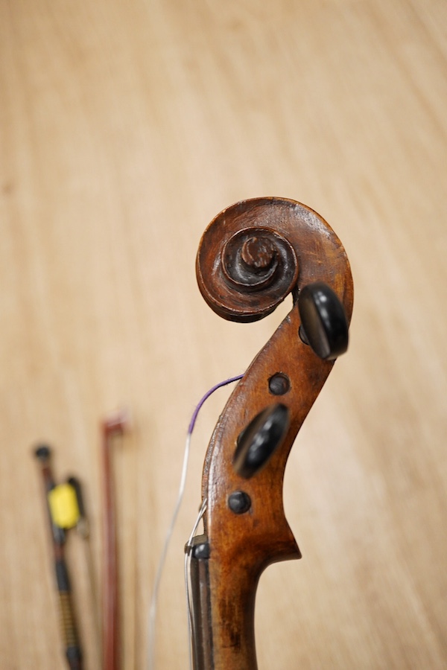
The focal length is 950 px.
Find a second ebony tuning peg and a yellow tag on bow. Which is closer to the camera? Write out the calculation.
Second ebony tuning peg: at (322, 321), depth ≈ 25.5 cm
Yellow tag on bow: at (63, 505), depth ≈ 50.2 cm
Depths: 25.5 < 50.2
Answer: second ebony tuning peg
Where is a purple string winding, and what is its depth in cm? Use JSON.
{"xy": [207, 397], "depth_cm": 32.1}
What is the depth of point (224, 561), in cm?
29.0
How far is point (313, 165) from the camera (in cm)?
55.3
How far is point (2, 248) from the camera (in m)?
0.610
